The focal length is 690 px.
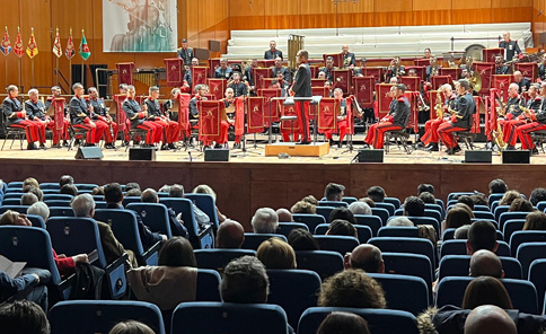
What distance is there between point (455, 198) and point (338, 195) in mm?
1142

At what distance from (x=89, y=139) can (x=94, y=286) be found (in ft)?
27.5

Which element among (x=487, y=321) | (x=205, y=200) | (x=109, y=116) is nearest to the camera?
(x=487, y=321)

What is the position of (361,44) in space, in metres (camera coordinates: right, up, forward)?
(2.63, 3.63, 20.04)

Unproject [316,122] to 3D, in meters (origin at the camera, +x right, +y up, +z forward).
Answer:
(0.71, 0.74, 11.19)

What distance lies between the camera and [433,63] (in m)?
16.6

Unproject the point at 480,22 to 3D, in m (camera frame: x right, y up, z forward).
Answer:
(6.24, 4.36, 20.22)

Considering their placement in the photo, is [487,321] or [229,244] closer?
[487,321]

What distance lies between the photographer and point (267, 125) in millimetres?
11752

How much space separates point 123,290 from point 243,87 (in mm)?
8608

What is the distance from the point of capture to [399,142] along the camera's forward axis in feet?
41.3

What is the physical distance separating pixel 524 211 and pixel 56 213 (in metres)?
3.76

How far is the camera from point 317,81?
12824mm

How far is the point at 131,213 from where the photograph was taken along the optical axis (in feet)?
16.6

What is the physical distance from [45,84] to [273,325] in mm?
17395

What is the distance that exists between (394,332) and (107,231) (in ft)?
8.96

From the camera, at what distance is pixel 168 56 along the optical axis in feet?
61.9

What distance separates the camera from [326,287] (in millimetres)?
2757

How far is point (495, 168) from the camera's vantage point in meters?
8.34

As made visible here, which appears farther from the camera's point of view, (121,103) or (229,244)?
(121,103)

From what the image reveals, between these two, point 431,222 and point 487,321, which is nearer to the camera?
point 487,321

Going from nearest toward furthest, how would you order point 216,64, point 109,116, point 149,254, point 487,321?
point 487,321 < point 149,254 < point 109,116 < point 216,64

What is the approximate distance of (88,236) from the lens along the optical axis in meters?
4.72
